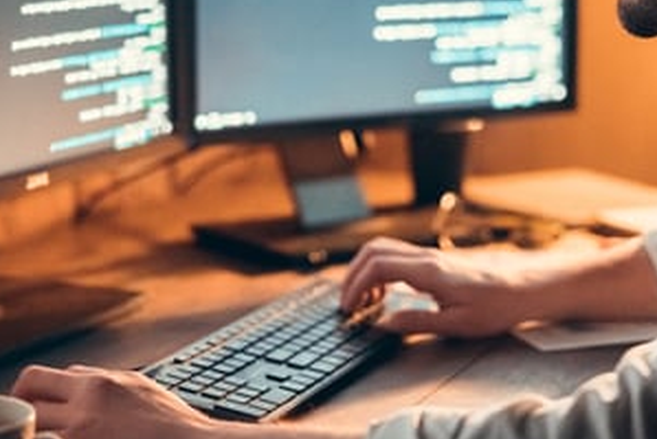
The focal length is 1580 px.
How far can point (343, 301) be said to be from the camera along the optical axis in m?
1.53

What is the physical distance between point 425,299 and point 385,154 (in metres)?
0.89

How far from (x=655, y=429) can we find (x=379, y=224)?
0.93m

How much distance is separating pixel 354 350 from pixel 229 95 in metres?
0.49

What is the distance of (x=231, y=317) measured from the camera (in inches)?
61.6

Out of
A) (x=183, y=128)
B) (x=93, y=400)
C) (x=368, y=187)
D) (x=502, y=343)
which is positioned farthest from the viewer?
(x=368, y=187)

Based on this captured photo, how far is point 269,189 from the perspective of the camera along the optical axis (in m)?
2.18

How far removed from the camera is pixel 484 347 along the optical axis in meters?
1.48

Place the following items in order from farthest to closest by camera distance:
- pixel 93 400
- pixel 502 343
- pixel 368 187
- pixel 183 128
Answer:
pixel 368 187 > pixel 183 128 > pixel 502 343 > pixel 93 400

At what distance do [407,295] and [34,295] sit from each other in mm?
373

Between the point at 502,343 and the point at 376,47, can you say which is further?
the point at 376,47

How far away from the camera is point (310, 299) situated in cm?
157

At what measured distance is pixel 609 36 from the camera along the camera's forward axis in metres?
2.57

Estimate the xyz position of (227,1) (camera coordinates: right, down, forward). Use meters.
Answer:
(-0.11, -0.25, 1.78)

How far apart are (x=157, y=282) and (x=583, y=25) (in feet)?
3.68

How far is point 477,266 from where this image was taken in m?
1.55

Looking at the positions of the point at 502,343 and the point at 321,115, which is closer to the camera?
the point at 502,343

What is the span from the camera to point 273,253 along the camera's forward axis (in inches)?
70.2

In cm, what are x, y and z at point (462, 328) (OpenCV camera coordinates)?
(13, 10, 150)

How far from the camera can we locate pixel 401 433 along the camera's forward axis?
1.05 metres

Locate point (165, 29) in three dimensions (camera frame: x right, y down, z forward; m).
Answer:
(-0.18, -0.21, 1.72)

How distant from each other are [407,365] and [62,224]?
0.68 m

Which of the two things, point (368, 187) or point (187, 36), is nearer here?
point (187, 36)
